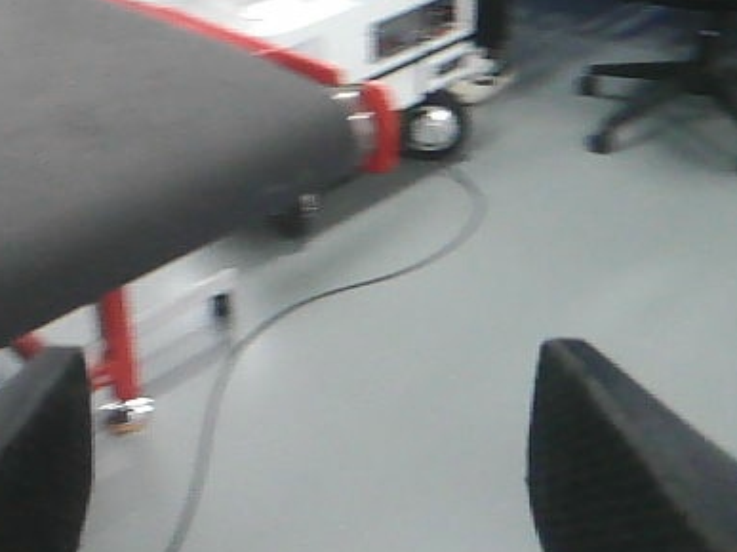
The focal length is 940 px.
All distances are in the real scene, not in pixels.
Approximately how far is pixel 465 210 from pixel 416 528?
0.998 metres

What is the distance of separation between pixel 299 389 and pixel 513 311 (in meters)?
0.477

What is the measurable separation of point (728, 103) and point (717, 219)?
0.462 m

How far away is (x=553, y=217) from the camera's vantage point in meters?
2.257

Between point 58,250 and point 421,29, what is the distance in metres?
1.719

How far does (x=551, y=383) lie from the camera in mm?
119

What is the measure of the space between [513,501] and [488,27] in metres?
1.757

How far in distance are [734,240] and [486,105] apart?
924mm

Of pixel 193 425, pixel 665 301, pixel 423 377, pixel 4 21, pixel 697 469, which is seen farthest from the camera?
pixel 665 301

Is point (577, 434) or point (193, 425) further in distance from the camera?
point (193, 425)

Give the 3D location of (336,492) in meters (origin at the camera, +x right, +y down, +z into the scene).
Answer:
(-0.052, 0.339, 1.542)

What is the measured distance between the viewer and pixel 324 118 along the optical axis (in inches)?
30.89

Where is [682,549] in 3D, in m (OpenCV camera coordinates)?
(0.027, 0.023, 0.087)

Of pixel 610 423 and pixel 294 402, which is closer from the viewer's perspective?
pixel 610 423

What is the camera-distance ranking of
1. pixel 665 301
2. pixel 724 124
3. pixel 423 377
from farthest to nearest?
pixel 724 124, pixel 665 301, pixel 423 377

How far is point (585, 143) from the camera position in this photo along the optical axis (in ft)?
8.480

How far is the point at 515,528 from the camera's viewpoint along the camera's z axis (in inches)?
58.30

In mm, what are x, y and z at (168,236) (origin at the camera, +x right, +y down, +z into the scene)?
(-147, -28, 688)

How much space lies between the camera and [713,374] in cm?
177.3

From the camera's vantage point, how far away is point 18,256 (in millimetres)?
613

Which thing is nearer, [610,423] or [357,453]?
[610,423]

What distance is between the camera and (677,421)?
10.4 cm

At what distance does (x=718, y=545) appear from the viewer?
0.082 m
